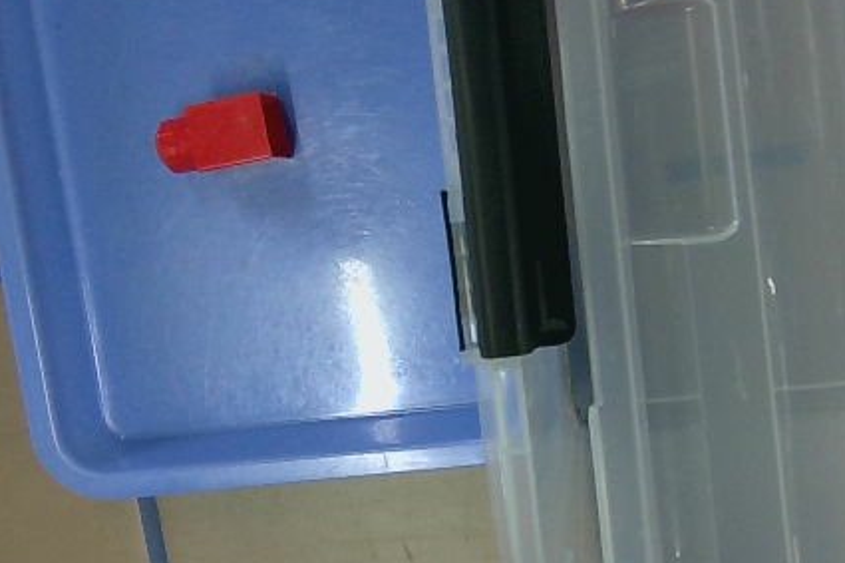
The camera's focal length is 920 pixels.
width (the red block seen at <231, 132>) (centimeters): 3.1
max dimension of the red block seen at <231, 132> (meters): 0.061
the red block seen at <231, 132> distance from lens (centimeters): 43.4
